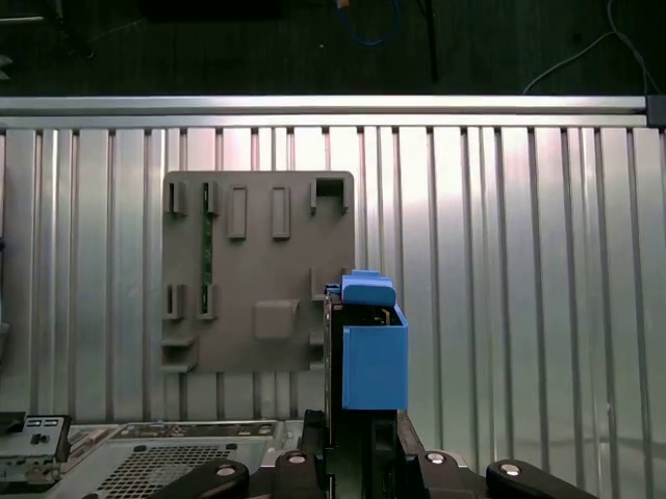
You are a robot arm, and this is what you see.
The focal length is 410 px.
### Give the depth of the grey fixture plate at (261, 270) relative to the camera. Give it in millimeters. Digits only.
442

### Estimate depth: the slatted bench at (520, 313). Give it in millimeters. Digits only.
461

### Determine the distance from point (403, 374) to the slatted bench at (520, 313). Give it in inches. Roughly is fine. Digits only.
15

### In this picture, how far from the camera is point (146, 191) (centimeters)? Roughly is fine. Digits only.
45

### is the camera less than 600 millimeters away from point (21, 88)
no

